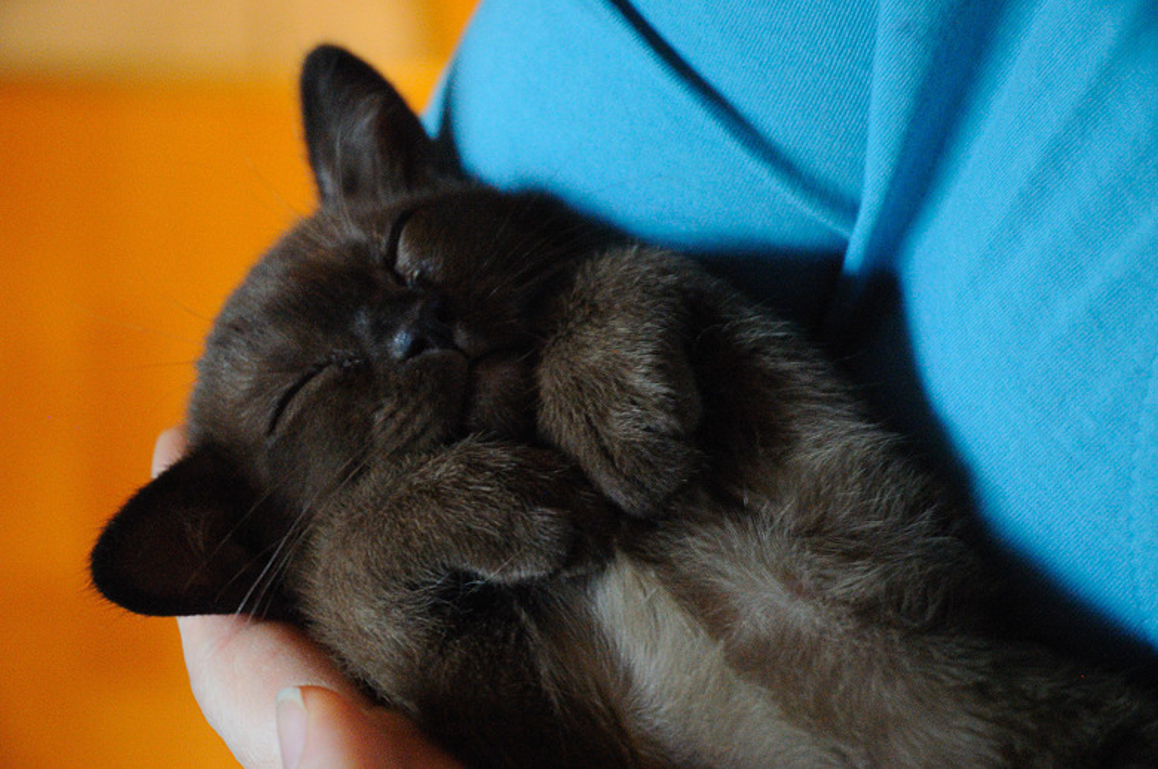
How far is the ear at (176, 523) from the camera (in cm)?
63.0
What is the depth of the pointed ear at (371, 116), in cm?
64.5
